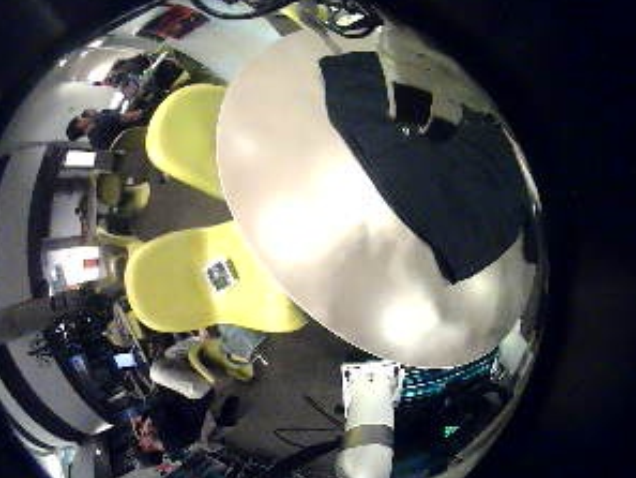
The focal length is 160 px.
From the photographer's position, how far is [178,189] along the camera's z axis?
4.459 feet

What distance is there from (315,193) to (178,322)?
2.387 ft

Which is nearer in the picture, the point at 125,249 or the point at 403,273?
the point at 403,273

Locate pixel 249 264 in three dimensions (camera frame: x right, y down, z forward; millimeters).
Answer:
(-286, 105, 630)

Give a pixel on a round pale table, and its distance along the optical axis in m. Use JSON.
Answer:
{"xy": [339, 264], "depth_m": 0.242}

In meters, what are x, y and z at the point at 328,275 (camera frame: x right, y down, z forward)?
(0.018, 0.054, 0.244)

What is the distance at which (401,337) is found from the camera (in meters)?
0.219

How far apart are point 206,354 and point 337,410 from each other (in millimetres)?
1288

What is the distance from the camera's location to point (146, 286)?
365 mm

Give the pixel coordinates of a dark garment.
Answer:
(425, 178)

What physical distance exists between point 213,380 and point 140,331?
3.834 ft

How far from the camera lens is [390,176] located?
8.88 inches

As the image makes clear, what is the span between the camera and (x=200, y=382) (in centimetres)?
61.6

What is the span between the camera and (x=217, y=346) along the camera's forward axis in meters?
0.957

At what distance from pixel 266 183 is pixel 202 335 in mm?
1576

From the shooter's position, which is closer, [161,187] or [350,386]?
[350,386]

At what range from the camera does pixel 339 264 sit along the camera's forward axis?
242mm

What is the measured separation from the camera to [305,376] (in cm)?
104.0

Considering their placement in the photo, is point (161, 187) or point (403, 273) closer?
point (403, 273)
